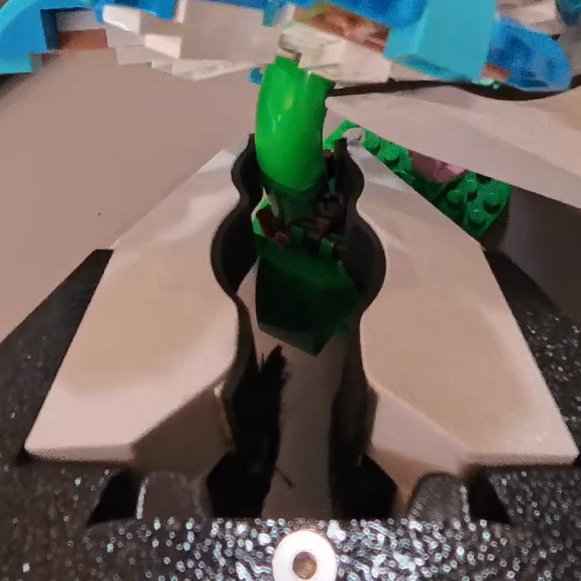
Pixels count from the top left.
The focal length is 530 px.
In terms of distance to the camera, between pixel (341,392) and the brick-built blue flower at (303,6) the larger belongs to pixel (341,392).
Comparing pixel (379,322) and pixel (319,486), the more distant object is pixel (319,486).
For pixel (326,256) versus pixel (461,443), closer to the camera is pixel (461,443).
